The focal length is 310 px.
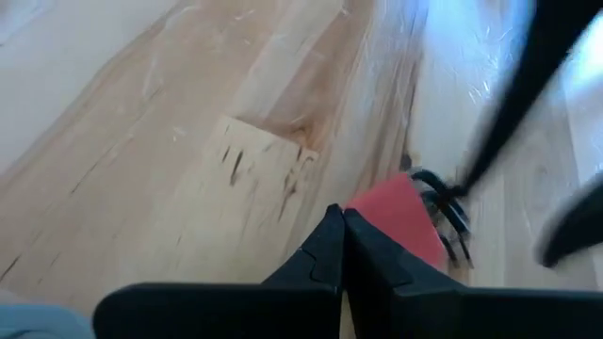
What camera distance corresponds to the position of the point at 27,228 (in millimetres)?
84

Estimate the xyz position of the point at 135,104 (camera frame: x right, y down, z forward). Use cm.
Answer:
(-6.2, -2.5, 11.0)

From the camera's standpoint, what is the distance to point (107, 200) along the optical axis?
3.70 inches

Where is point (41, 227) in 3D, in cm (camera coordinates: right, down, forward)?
(-7.4, 1.6, 8.5)

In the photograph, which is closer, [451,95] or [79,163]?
[79,163]

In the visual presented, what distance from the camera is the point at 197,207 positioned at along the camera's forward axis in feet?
0.328

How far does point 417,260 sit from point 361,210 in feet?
0.150

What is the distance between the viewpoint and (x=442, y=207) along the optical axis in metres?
0.125

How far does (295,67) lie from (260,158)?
5.1 centimetres

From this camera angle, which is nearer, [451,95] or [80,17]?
[80,17]

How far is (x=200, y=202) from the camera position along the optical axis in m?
0.101

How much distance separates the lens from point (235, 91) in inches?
4.89

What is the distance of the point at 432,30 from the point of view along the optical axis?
0.177 metres

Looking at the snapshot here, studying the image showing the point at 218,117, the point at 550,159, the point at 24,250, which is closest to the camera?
the point at 24,250

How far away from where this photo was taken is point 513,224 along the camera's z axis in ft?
0.426

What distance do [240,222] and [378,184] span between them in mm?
56

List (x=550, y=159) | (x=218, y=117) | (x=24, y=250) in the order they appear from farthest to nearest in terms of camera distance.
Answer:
(x=550, y=159)
(x=218, y=117)
(x=24, y=250)

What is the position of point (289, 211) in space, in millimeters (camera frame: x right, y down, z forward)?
(-5, 14, 108)

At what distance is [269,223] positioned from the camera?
0.104 metres

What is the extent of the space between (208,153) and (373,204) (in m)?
0.063

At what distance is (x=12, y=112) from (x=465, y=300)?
13.4 centimetres

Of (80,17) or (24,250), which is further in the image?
(80,17)
